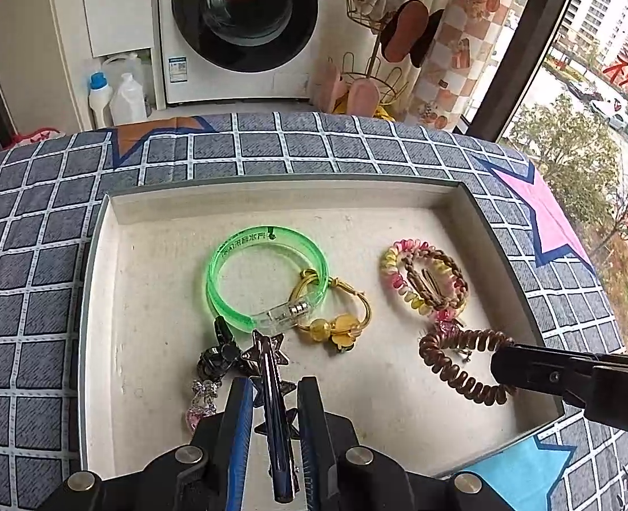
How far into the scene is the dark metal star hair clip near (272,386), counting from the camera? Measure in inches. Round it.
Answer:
I'd estimate 5 inches.
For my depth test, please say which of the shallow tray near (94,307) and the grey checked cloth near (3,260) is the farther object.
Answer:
the grey checked cloth
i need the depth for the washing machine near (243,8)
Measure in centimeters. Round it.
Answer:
Roughly 91 centimeters from the viewpoint.
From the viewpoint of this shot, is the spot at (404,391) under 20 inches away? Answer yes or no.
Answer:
yes
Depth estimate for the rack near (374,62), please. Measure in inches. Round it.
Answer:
Close to 48 inches.
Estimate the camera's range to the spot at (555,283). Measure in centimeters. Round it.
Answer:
Roughly 30 centimeters from the viewpoint.
